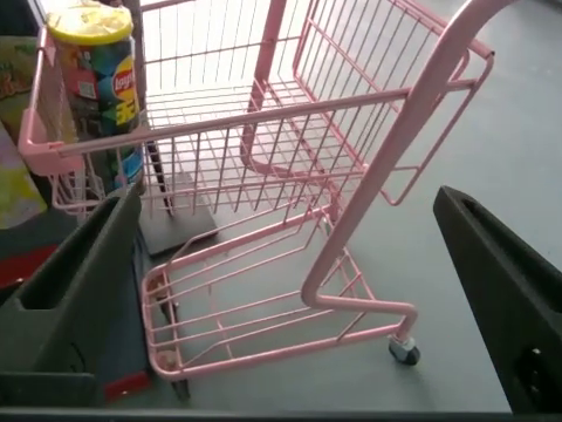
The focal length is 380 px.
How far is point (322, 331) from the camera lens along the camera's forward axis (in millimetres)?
1017

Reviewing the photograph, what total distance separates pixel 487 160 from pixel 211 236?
3.588 ft

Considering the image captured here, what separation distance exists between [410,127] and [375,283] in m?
0.817

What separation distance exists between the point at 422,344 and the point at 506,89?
136.0 cm

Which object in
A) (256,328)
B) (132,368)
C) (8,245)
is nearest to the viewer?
(8,245)

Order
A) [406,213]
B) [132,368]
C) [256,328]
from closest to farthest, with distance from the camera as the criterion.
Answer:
[132,368] < [256,328] < [406,213]

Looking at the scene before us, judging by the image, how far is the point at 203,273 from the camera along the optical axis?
42.82 inches

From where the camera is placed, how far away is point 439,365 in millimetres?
1019

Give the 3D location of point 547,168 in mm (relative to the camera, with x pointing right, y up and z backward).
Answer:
(998, 161, -1509)

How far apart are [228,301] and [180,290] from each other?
0.450 feet

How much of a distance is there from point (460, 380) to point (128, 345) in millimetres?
821

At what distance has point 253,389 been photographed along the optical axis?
0.930m

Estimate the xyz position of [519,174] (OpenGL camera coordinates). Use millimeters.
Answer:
(880, 136, -1481)

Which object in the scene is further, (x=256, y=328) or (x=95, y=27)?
(x=256, y=328)

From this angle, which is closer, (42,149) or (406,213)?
(42,149)

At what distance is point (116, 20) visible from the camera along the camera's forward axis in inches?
12.55

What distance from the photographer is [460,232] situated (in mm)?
109

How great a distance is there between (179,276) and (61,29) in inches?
32.92

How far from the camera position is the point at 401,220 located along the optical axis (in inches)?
51.24

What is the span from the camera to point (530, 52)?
2.047 m

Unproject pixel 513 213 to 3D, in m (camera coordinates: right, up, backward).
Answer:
(0.787, -0.011, -1.357)

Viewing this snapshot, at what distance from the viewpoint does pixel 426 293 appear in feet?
3.750

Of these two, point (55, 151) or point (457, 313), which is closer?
point (55, 151)
